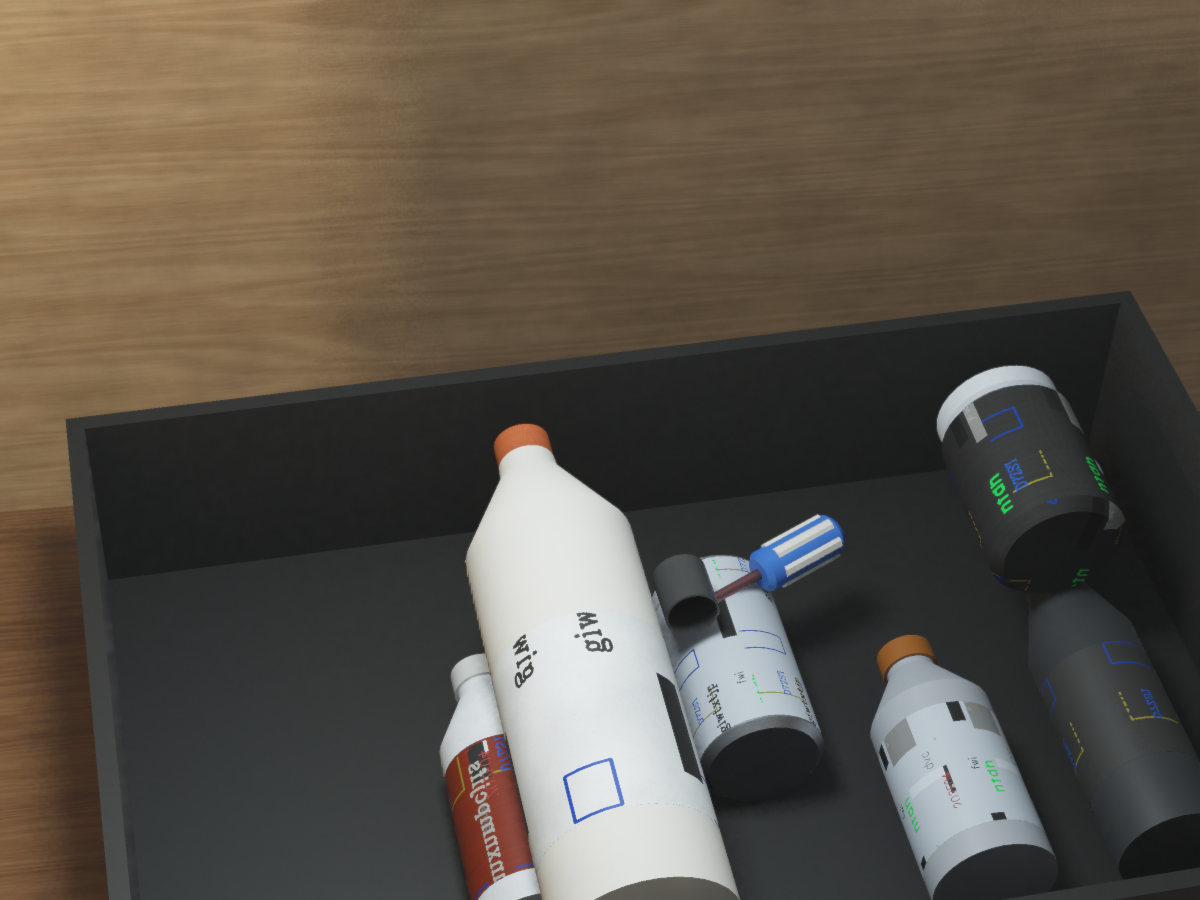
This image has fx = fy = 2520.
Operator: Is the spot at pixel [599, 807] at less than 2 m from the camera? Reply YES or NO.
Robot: YES
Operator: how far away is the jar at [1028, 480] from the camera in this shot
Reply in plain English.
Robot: The distance from the camera to the jar at [1028, 480] comes out to 1.32 m.
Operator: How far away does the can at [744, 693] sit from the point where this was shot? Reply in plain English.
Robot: The can at [744, 693] lies at roughly 1.28 m from the camera.
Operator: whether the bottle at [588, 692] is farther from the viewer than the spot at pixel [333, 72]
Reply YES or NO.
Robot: NO
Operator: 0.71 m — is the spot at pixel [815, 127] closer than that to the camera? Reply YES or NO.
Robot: NO
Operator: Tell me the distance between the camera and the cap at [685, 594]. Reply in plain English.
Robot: The cap at [685, 594] has a depth from the camera of 1.28 m.
